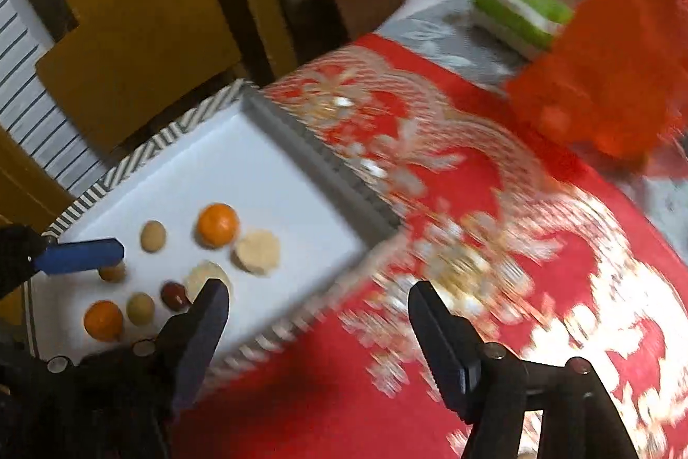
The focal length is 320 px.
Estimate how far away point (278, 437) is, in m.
0.159
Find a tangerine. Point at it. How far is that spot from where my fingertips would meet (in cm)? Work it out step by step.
Where the fingertips would meet: pixel (319, 289), depth ≈ 12.9 cm
Tangerine: pixel (216, 220), depth ≈ 22.3 cm
Ahead = object depth - fingertip depth = 22.3 - 12.9 = 9.4 cm
Right of the fingertips ≈ -7.3 cm
Down from the fingertips ≈ -2.2 cm
Total distance = sqrt(ahead^2 + right^2 + down^2) = sqrt(9.4^2 + (-7.3)^2 + (-2.2)^2) = 12.1 cm
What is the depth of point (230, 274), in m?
0.226
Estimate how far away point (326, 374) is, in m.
0.178
